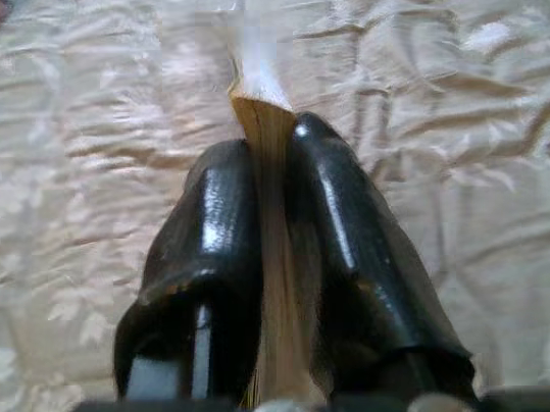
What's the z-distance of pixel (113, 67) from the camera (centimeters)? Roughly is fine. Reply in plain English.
From the viewpoint of this photo, pixel (113, 67) is 56 cm away.
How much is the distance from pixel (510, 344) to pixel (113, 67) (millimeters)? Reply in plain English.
The real-world distance between pixel (510, 344) and pixel (113, 67) is approximately 572 mm.
